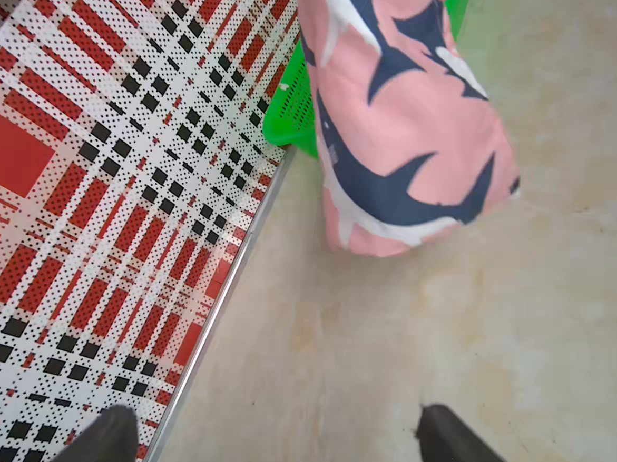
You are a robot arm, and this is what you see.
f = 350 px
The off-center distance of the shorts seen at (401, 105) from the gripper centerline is 9 cm right.
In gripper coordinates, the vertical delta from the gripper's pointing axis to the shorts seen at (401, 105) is 5 cm up.
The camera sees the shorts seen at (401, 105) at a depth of 23 cm.
